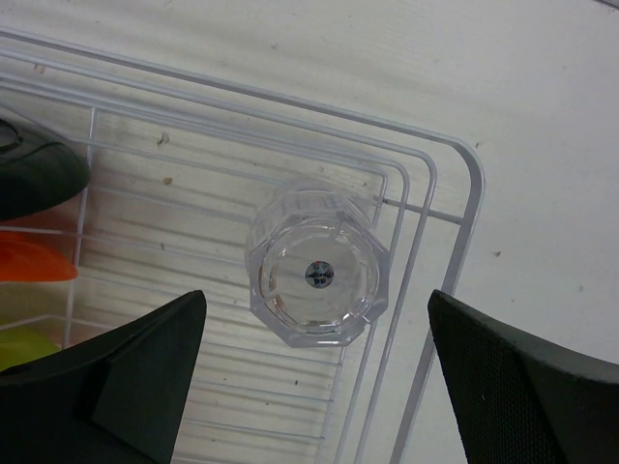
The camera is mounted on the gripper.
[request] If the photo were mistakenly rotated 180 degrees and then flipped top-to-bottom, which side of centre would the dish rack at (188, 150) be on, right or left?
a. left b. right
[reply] b.
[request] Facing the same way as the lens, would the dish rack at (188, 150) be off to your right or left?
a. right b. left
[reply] b.
